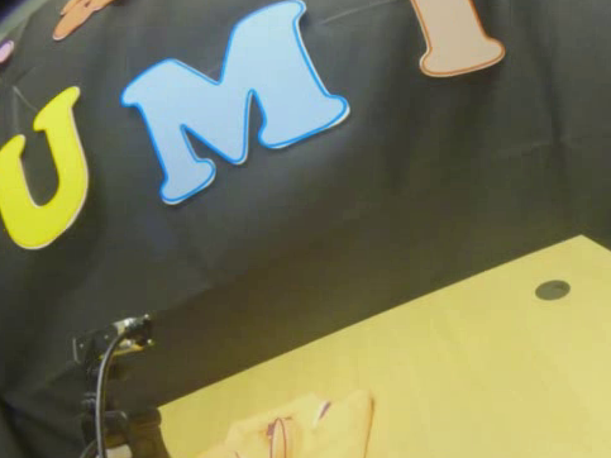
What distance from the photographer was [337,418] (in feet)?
1.441

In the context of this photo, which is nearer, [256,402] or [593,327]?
[593,327]

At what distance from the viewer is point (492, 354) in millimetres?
439

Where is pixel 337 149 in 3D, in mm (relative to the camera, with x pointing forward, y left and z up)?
(649, -42, 144)

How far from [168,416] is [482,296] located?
2.114ft

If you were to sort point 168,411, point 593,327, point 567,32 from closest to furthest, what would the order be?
1. point 593,327
2. point 567,32
3. point 168,411

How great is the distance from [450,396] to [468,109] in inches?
19.80

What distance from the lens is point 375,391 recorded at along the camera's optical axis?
48.4cm

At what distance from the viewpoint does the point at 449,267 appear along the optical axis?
66.4 centimetres

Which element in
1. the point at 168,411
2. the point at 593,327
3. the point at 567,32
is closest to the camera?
the point at 593,327

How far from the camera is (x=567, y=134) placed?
582mm

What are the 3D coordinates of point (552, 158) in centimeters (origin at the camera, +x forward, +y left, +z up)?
(60.1, -40.1, 16.0)

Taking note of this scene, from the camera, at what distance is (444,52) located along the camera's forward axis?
1.965 feet

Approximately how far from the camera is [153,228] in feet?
2.331

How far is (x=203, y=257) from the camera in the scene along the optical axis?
70.6 cm

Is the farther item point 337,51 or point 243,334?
point 243,334

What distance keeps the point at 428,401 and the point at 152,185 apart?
602 millimetres

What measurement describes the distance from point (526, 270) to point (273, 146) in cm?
48.6

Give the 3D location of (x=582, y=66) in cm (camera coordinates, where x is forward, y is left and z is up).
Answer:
(54.5, -42.1, 36.2)

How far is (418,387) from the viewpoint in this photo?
0.448 metres

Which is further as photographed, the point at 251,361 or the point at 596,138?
the point at 251,361

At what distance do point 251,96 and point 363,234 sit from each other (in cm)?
33.3

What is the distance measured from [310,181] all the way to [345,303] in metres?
0.243
